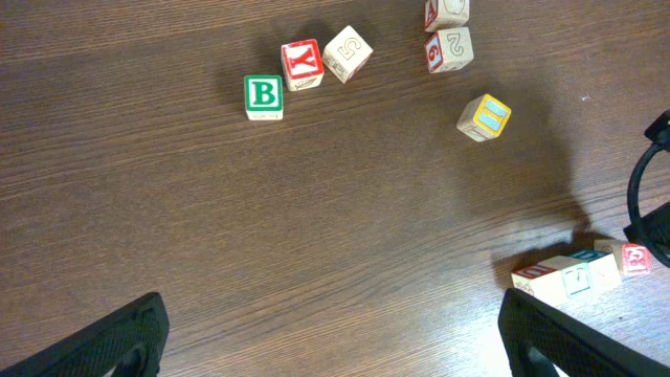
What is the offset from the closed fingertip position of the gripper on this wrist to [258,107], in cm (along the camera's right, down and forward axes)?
(-6.2, -10.0, 17.8)

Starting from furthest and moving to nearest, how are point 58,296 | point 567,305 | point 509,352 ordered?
point 567,305
point 58,296
point 509,352

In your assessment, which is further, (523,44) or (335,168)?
(523,44)

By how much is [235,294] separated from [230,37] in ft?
0.748

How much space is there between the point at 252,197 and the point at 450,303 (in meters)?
0.212

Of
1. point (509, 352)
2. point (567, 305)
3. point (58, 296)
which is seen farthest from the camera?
point (567, 305)

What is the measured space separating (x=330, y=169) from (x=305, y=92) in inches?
2.90

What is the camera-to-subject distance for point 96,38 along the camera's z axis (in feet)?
0.935

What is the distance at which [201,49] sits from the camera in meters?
0.298

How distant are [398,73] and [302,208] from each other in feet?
0.519

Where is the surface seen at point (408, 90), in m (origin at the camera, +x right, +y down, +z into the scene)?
(0.070, -0.095, 0.327)

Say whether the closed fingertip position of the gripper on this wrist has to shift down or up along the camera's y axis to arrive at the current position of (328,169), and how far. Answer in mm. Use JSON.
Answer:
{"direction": "up", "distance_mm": 52}

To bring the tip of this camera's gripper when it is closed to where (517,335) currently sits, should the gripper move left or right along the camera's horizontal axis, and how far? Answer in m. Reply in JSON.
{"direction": "right", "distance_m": 0.047}

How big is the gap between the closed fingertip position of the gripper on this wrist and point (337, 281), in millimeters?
220

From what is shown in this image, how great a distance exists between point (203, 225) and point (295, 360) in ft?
0.475

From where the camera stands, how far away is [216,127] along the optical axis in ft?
0.977

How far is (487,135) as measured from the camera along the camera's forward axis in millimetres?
313

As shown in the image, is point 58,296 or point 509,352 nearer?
point 509,352

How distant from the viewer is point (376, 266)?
316 millimetres

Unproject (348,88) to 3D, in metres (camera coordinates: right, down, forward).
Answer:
(0.011, -0.094, 0.317)

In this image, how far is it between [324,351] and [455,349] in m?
0.128

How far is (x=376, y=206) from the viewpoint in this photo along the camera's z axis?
31.8 centimetres

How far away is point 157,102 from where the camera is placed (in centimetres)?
29.1

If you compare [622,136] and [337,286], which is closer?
[337,286]

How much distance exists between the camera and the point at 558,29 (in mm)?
356

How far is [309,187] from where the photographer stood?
30.9cm

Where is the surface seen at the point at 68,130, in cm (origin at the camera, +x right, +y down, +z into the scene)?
(-22.2, -4.9, 27.9)
